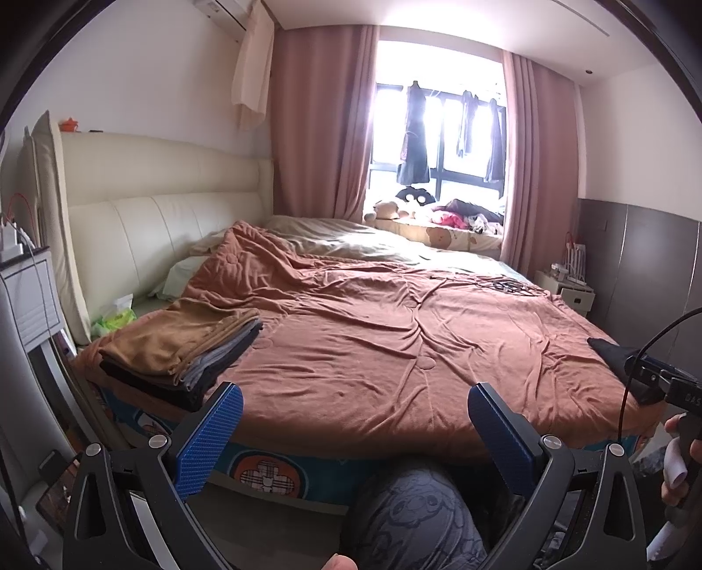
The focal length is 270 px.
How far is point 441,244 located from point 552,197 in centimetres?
106.0

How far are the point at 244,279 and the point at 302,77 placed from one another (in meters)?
1.718

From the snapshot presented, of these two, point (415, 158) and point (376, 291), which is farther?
point (415, 158)

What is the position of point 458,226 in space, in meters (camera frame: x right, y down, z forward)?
(0.858, -0.625, 2.011)

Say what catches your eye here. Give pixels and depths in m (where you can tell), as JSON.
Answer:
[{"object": "black garment", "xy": [614, 355]}, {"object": "cream headboard", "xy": [153, 228], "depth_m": 0.787}, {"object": "rust-brown quilt", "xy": [395, 333], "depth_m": 0.739}, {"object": "bedside cabinet", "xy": [30, 298]}]

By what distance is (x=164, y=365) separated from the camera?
1.207 ft

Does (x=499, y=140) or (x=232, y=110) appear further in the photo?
(x=499, y=140)

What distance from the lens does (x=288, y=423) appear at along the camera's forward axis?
40.3 cm

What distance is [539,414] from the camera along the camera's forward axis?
40.3 cm

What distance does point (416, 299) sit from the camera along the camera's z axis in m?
0.988

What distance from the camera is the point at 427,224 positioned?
78.08 inches

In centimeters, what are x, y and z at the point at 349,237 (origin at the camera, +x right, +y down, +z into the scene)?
(-1.5, -38.6, 154.9)

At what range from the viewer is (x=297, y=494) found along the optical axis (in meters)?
0.448

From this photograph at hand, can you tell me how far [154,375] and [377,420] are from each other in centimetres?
39.3

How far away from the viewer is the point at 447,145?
2240mm

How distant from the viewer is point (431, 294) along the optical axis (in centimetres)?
102.9

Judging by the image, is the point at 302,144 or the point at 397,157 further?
the point at 397,157

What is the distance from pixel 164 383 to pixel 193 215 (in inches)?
38.58
